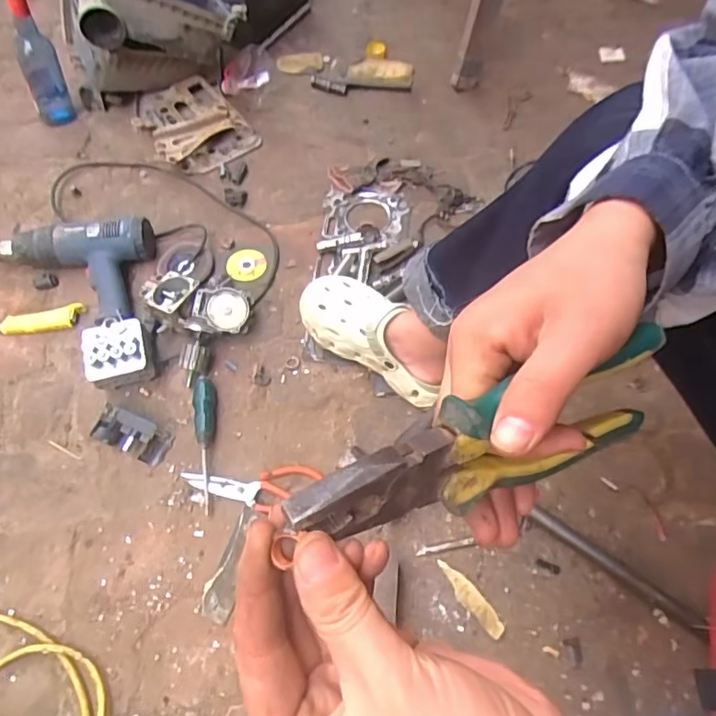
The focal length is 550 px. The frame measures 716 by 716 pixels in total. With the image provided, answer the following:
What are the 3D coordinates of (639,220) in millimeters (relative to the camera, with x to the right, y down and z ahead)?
(123, -60, 242)

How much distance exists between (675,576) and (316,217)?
28.36 inches

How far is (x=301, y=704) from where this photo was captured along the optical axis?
188 mm

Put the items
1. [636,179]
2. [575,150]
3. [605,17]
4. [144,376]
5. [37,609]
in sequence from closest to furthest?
[636,179] < [575,150] < [37,609] < [144,376] < [605,17]

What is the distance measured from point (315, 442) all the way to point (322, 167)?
487 mm

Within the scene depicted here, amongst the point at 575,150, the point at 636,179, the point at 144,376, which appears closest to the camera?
the point at 636,179

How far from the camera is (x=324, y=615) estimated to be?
18.7cm

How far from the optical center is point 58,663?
636 mm

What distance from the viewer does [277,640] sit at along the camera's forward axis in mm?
192

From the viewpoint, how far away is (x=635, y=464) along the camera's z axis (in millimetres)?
757

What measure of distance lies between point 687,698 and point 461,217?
28.30 inches

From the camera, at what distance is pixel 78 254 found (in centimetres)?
83.0

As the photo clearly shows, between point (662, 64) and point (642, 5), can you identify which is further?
point (642, 5)

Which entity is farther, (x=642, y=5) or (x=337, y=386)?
(x=642, y=5)

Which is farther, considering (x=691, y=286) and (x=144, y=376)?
(x=144, y=376)

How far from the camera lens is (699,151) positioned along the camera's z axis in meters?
0.258

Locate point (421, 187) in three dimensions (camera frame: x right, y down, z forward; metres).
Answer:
(0.109, -0.290, 0.939)

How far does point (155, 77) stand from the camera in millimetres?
945

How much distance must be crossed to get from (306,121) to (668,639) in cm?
95.2

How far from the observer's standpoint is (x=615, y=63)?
1115 mm

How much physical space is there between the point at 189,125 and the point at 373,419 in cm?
59.8

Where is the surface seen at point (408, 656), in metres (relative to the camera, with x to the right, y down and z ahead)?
(0.016, 0.097, 0.180)

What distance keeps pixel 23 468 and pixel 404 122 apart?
81.7 cm
